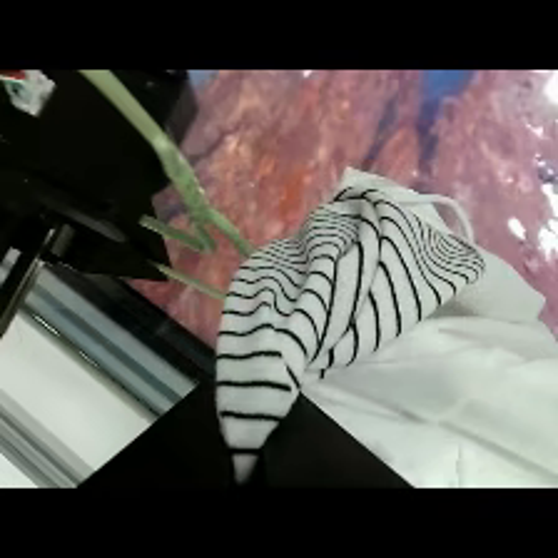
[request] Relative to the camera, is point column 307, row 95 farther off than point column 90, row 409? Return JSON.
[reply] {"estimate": false}
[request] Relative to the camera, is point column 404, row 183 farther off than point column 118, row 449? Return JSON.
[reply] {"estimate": false}
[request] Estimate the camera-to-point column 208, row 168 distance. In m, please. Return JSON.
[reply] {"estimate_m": 0.430}
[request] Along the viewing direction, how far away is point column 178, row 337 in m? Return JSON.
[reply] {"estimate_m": 0.448}
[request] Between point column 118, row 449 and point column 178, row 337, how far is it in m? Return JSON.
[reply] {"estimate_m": 0.107}
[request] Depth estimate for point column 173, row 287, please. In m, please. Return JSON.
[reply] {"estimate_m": 0.448}
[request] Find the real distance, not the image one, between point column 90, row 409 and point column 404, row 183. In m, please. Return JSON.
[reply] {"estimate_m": 0.303}
